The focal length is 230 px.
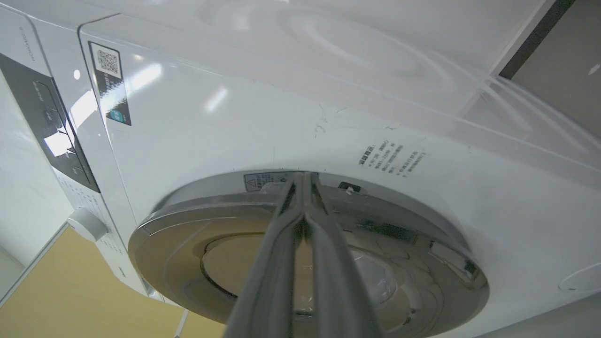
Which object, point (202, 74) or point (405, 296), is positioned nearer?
point (202, 74)

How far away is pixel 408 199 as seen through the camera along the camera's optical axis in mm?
217

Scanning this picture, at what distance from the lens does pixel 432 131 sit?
17.7 cm

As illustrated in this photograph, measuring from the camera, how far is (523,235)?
9.70 inches

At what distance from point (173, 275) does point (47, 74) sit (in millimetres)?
281

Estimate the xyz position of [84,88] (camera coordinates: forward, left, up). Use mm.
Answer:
(182, 178, 64)

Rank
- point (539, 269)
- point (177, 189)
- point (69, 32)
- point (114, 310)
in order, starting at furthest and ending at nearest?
1. point (114, 310)
2. point (539, 269)
3. point (177, 189)
4. point (69, 32)

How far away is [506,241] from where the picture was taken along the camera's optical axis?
255 mm

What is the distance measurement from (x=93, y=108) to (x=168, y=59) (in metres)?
0.102

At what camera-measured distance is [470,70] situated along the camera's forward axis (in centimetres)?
51.0

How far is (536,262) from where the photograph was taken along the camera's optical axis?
0.280m

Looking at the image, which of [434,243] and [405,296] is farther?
[405,296]

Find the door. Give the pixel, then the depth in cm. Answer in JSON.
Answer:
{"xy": [187, 226], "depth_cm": 22.1}

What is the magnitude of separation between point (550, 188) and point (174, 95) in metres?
0.331

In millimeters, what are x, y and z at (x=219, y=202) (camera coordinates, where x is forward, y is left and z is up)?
(193, 68, -30)

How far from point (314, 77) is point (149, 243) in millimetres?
252

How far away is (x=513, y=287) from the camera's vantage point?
1.079 ft

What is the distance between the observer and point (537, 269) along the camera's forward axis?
29.3 cm
